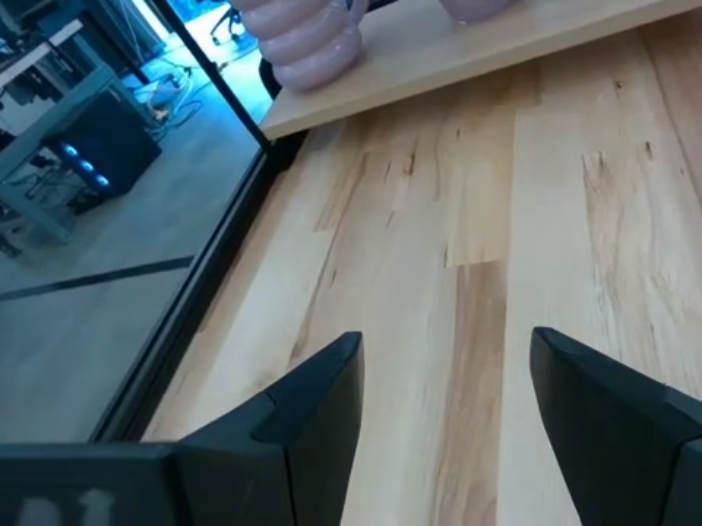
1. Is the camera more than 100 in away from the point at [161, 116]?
Yes
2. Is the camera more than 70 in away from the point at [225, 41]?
Yes
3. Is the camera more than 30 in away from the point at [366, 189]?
No
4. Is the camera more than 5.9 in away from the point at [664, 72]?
Yes
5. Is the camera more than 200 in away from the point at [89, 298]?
No
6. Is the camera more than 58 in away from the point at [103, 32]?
Yes
